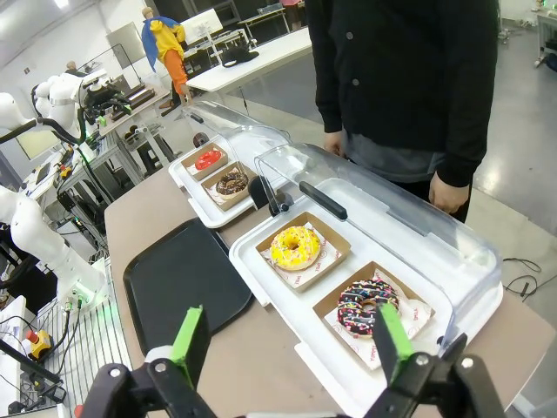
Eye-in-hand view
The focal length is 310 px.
> Which half of the photo could you skip when looking for the black tray at [186, 270], left or right?
Options: left | right
right
> For someone behind the camera facing the same way, is the black tray at [186, 270] on their left-hand side?
Options: yes | no
yes
